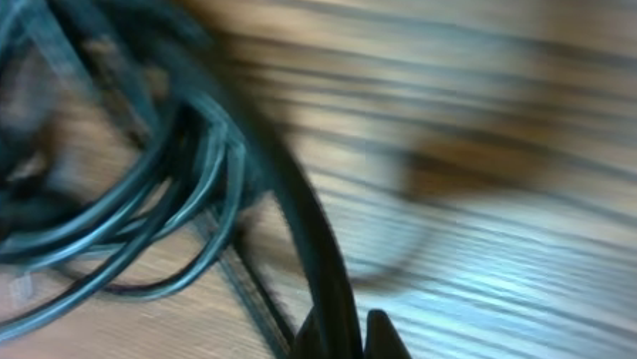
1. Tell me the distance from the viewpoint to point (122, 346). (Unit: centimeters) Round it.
19
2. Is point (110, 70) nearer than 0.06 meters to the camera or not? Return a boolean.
false
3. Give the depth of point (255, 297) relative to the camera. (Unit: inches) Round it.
6
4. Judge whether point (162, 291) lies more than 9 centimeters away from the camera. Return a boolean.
true
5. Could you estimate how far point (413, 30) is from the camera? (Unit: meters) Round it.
0.10
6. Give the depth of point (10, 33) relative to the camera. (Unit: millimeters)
141
